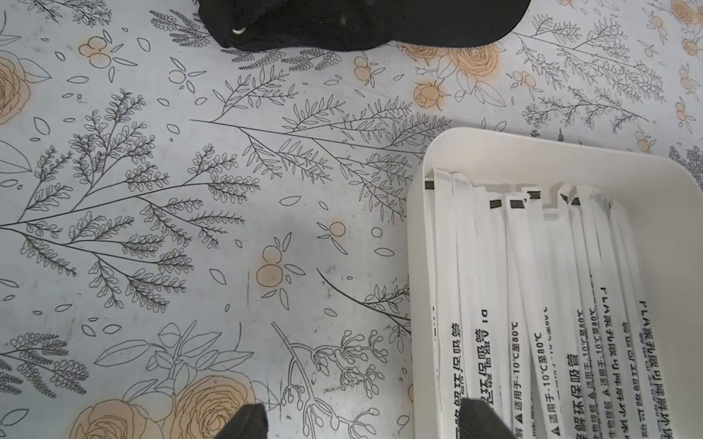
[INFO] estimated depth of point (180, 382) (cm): 14.8
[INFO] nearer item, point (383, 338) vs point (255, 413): point (255, 413)
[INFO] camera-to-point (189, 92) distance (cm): 18.2
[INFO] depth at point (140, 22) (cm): 18.5
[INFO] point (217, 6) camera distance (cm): 17.7
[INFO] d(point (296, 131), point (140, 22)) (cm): 9.8
